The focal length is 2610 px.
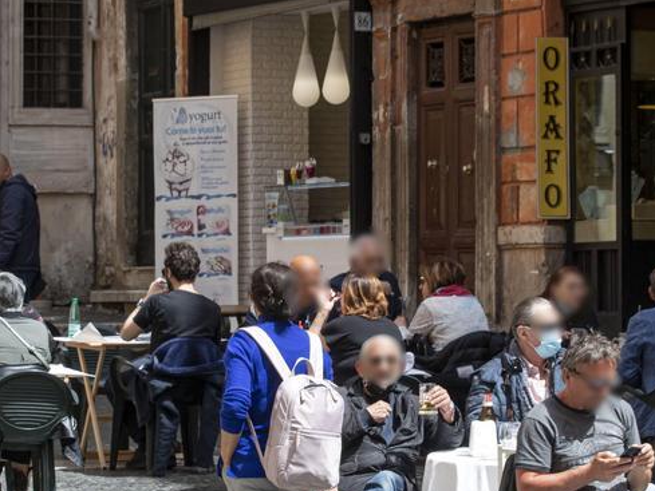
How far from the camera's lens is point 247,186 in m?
23.3

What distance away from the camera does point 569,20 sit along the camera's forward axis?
1952 centimetres

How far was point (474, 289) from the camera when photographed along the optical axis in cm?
2029

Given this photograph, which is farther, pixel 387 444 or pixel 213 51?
pixel 213 51

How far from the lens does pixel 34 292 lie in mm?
21674

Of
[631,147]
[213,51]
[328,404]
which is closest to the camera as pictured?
[328,404]

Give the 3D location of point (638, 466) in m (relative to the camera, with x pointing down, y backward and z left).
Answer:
(0.76, -8.95, -1.07)

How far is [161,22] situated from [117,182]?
1980mm

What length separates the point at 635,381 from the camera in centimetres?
1348

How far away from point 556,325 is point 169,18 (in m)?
14.9

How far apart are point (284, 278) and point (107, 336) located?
835 cm

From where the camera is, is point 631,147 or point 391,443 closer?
point 391,443

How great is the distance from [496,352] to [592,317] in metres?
1.45

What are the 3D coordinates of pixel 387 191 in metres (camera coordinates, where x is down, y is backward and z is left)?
(-0.44, -21.39, -0.49)

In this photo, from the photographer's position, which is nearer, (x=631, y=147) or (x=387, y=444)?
(x=387, y=444)

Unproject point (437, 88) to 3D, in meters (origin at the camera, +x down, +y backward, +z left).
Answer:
(-1.26, -20.99, -0.88)

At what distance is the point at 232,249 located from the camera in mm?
22860

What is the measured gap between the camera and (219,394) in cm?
1550

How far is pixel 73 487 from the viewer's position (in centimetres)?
1498

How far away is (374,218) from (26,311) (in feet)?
26.4

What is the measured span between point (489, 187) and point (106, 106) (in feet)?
27.0

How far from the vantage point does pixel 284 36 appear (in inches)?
919

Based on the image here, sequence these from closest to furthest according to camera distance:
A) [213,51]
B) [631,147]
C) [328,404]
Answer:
[328,404] → [631,147] → [213,51]
